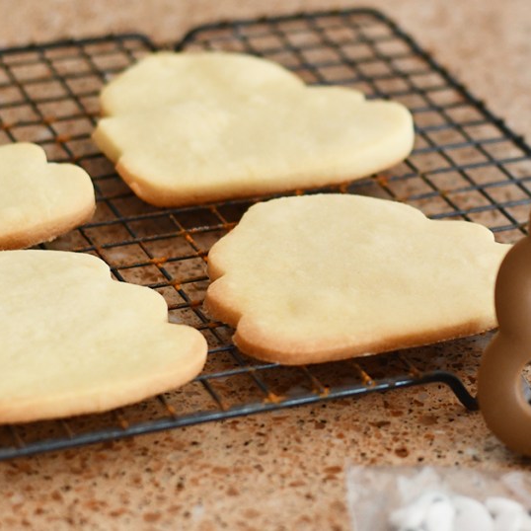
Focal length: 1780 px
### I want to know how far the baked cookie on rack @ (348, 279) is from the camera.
46.9 cm

